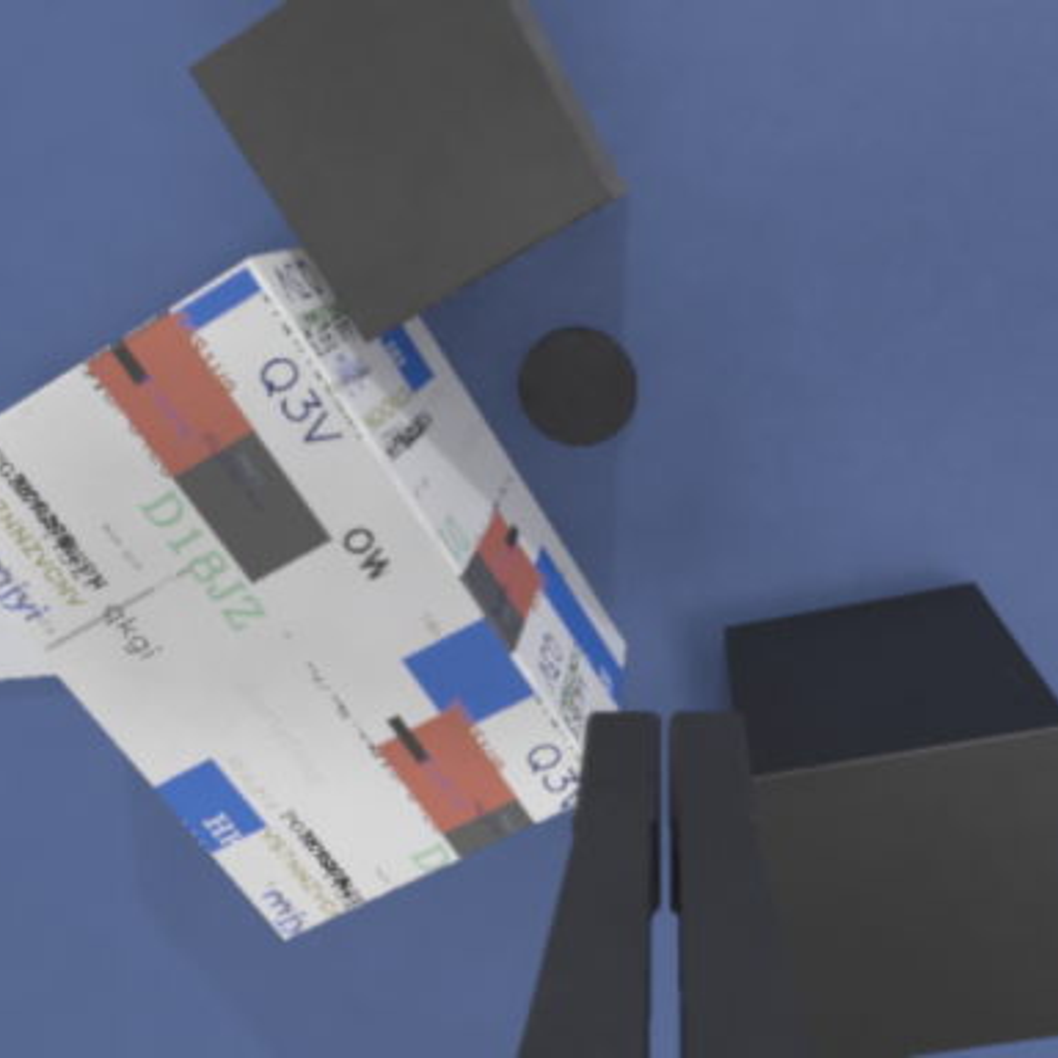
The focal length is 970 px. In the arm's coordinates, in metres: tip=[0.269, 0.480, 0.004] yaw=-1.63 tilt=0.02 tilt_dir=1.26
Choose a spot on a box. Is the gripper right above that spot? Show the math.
Box: pixel (293, 588)
Going straight down, the gripper lands at: (671, 513)
Gap right in the image ~ -0.063 m
Gap up in the image ~ 0.007 m, after correcting for the viewing angle (in raw pixels, the point is below the landing spot)
Image right, in the arm's axes = (cos(yaw), sin(yaw)) = (cos(-1.63), sin(-1.63)) = (-0.059, -0.998)
Image up, in the arm's axes = (-sin(yaw), cos(yaw)) = (0.998, -0.059)
Move = gap right * image right + gap up * image up = -0.063 * (-0.059, -0.998) + 0.007 * (0.998, -0.059) = (0.011, 0.062) m
New position = tip + move = (0.269, 0.480) + (0.011, 0.062) = (0.280, 0.542) m
Distance to move = sqrt(0.011**2 + 0.062**2) = 0.063 m
Lined up (within 0.02 m)? 0.063 >= 0.02, so no
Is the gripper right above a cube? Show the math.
Cube: pixel (409, 141)
Going straight down, the gripper lands at: (671, 513)
Gap right in the image ~ -0.040 m
Gap up in the image ~ 0.077 m
Image right, in the arm's axes = (cos(yaw), sin(yaw)) = (cos(-1.63), sin(-1.63)) = (-0.059, -0.998)
Image up, in the arm's axes = (-sin(yaw), cos(yaw)) = (0.998, -0.059)
Move = gap right * image right + gap up * image up = -0.040 * (-0.059, -0.998) + 0.077 * (0.998, -0.059) = (0.079, 0.035) m
New position = tip + move = (0.269, 0.480) + (0.079, 0.035) = (0.348, 0.515) m
Distance to move = sqrt(0.079**2 + 0.035**2) = 0.086 m
Lined up (within 0.02 m)? 0.086 >= 0.02, so no
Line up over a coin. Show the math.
Coin: pixel (577, 387)
Going straight down, the gripper lands at: (671, 513)
Gap right in the image ~ -0.021 m
Gap up in the image ~ 0.029 m
Image right, in the arm's axes = (cos(yaw), sin(yaw)) = (cos(-1.63), sin(-1.63)) = (-0.059, -0.998)
Image up, in the arm's axes = (-sin(yaw), cos(yaw)) = (0.998, -0.059)
Move = gap right * image right + gap up * image up = -0.021 * (-0.059, -0.998) + 0.029 * (0.998, -0.059) = (0.030, 0.019) m
New position = tip + move = (0.269, 0.480) + (0.030, 0.019) = (0.299, 0.499) m
Distance to move = sqrt(0.030**2 + 0.019**2) = 0.036 m
Lined up before the move (within 0.02 m)? 0.036 >= 0.02, so no
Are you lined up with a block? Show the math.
Block: pixel (918, 825)
Going straight down, the gripper lands at: (671, 513)
Gap right in the image ~ 0.044 m
Gap up in the image ~ -0.037 m
Image right, in the arm's axes = (cos(yaw), sin(yaw)) = (cos(-1.63), sin(-1.63)) = (-0.059, -0.998)
Image up, in the arm's axes = (-sin(yaw), cos(yaw)) = (0.998, -0.059)
Move = gap right * image right + gap up * image up = 0.044 * (-0.059, -0.998) + (-0.037) * (0.998, -0.059) = (-0.040, -0.042) m
New position = tip + move = (0.269, 0.480) + (-0.040, -0.042) = (0.229, 0.438) m
Distance to move = sqrt((-0.040)**2 + (-0.042)**2) = 0.058 m
Lined up (within 0.02 m)? 0.058 >= 0.02, so no
